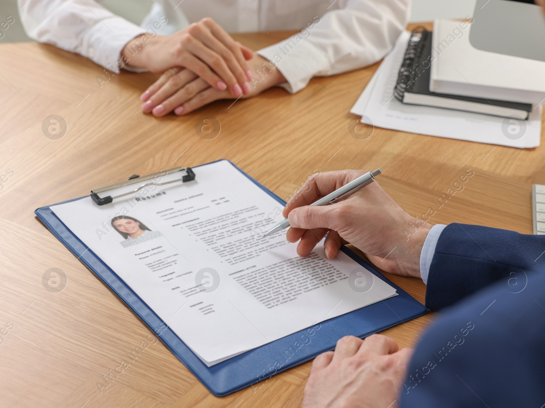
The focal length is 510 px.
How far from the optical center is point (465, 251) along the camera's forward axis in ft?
2.50

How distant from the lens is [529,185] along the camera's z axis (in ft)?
3.44

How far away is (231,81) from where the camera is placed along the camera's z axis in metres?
1.23

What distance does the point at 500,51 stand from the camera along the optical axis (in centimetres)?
111

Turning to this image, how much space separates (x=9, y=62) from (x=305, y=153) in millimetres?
855

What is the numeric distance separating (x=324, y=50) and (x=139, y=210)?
0.79 m

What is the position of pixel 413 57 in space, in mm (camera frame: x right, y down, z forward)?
(397, -415, 1420)

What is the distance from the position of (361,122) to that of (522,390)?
886 mm

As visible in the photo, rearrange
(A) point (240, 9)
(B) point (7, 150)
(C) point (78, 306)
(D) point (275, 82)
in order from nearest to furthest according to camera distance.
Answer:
(C) point (78, 306)
(B) point (7, 150)
(D) point (275, 82)
(A) point (240, 9)

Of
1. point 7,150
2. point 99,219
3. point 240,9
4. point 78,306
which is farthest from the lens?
point 240,9

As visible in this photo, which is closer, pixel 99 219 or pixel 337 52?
pixel 99 219

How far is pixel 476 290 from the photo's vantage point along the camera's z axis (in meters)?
0.75

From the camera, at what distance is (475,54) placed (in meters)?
1.35

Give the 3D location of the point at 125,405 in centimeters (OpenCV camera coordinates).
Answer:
(-17, 23, 59)

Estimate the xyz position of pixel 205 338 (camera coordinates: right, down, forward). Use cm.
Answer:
(-9, 18, 66)

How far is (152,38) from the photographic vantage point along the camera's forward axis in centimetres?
136

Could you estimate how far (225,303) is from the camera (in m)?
0.71

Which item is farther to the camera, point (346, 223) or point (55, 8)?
point (55, 8)

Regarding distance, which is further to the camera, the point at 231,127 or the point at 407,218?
the point at 231,127

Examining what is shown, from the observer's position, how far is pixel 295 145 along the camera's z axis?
1136 mm

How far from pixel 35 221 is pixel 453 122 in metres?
0.95

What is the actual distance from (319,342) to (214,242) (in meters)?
0.25

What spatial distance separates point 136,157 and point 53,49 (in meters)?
0.63
